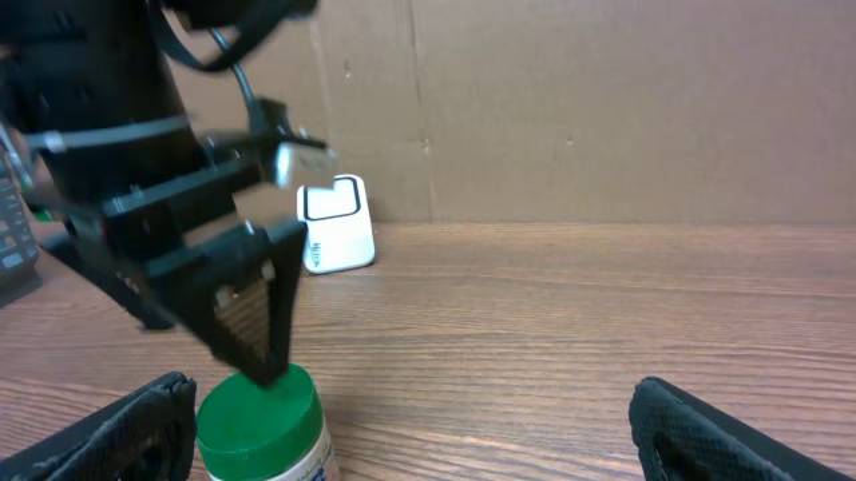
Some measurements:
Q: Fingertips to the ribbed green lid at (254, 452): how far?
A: 144 millimeters
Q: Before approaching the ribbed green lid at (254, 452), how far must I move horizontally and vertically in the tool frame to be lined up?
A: 78 millimeters left, 101 millimeters down
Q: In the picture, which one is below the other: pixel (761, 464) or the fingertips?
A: pixel (761, 464)
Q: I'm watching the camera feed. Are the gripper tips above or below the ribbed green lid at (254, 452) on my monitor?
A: above
